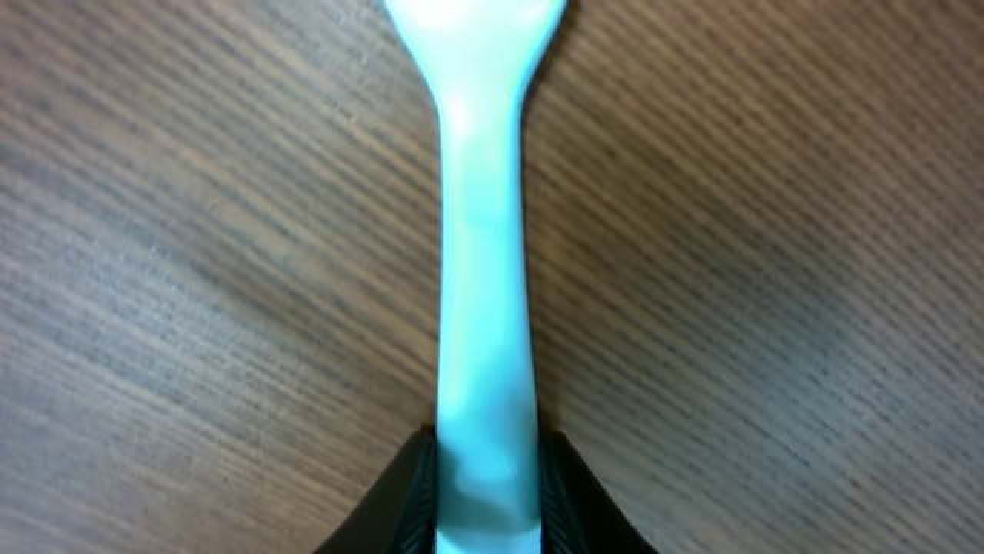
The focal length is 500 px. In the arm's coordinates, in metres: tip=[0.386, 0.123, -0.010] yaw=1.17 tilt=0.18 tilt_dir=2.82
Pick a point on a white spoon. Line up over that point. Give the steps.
White spoon: pixel (477, 40)
Going straight down, the gripper lands at: (488, 455)
Error right in the image ~ -0.002 m
Error up in the image ~ 0.072 m
Image right, in the arm's axes = (cos(yaw), sin(yaw)) = (cos(1.17), sin(1.17)) = (0.390, 0.921)
Image up, in the arm's axes = (-sin(yaw), cos(yaw)) = (-0.921, 0.390)
Move = error right * image right + error up * image up = -0.002 * (0.390, 0.921) + 0.072 * (-0.921, 0.390) = (-0.067, 0.026) m
New position = tip + move = (0.386, 0.123) + (-0.067, 0.026) = (0.319, 0.149) m
Distance to move = sqrt((-0.067)**2 + 0.026**2) = 0.072 m
Lined up before the move (within 0.02 m)? 0.072 >= 0.02, so no
